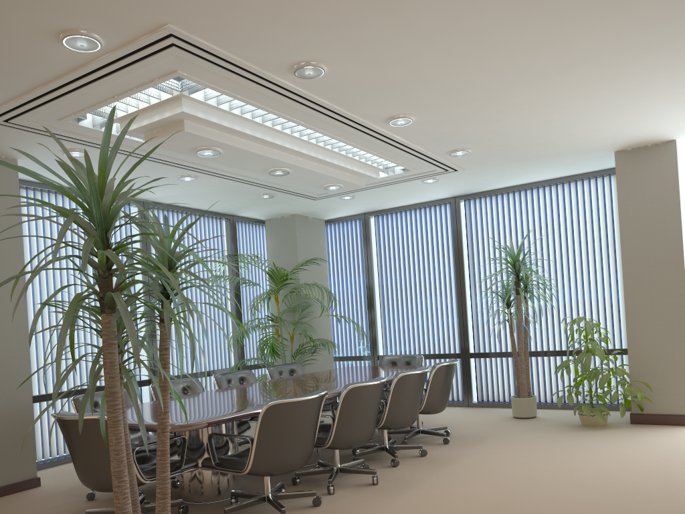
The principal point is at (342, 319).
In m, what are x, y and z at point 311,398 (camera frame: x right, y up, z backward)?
(-0.21, -0.54, -4.02)

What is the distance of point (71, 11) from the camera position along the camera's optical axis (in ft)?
10.1

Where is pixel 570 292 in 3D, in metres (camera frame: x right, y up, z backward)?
(3.03, 0.37, -7.83)

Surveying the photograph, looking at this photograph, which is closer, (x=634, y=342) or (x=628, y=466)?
(x=628, y=466)

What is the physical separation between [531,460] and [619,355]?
9.55ft

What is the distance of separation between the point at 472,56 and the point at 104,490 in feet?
12.4

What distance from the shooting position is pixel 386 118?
5.02 m

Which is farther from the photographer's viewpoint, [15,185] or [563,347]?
[563,347]

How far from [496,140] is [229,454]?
12.9 ft

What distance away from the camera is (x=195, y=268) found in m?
8.26

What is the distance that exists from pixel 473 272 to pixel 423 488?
15.1ft

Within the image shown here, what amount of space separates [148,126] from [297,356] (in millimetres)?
4271

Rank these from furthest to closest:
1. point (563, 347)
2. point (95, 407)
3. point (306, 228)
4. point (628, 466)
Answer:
1. point (306, 228)
2. point (563, 347)
3. point (95, 407)
4. point (628, 466)

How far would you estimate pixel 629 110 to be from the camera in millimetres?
5204

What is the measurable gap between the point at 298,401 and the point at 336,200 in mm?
4823

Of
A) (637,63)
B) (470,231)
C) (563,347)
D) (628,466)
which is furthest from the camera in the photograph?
(470,231)

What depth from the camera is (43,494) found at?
17.0 feet

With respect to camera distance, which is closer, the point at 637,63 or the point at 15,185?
the point at 637,63

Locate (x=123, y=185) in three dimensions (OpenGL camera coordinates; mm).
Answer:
(-676, 414, -1821)

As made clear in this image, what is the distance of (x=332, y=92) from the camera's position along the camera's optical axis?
438cm

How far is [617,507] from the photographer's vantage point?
389cm

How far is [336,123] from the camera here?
16.5 ft

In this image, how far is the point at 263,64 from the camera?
12.6ft
